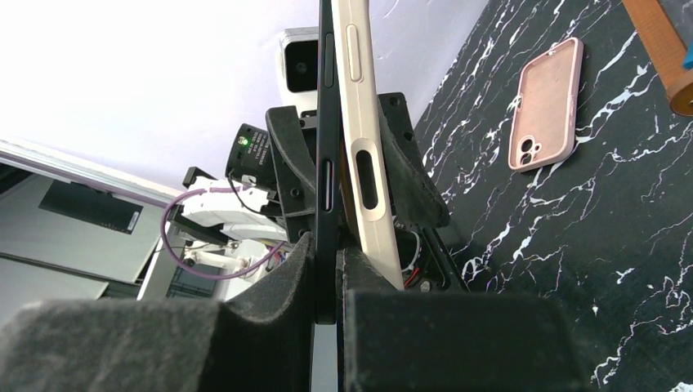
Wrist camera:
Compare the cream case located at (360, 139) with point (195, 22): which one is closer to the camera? the cream case located at (360, 139)
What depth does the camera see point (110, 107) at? approx. 26.6 in
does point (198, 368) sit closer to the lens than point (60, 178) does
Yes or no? yes
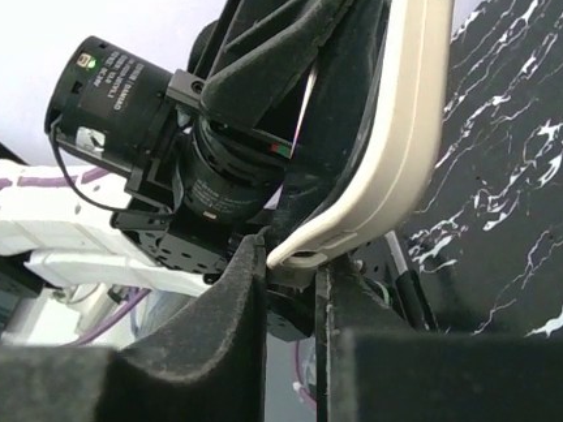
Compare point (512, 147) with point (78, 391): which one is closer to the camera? point (78, 391)
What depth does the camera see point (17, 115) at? approx. 26.4 in
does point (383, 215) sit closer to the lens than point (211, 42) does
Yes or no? yes
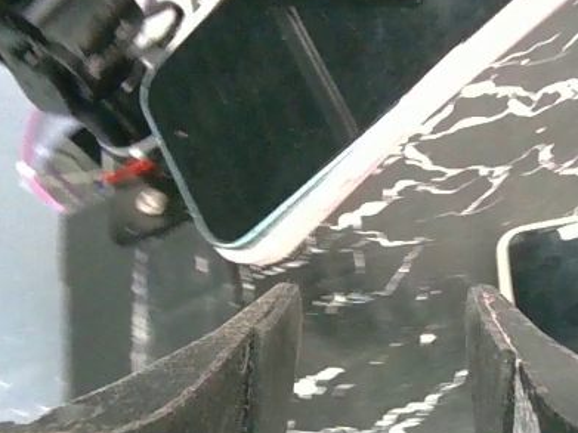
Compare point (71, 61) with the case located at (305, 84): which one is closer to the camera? the case located at (305, 84)
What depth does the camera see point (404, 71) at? approx. 6.0 in
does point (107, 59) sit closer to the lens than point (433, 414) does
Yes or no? no
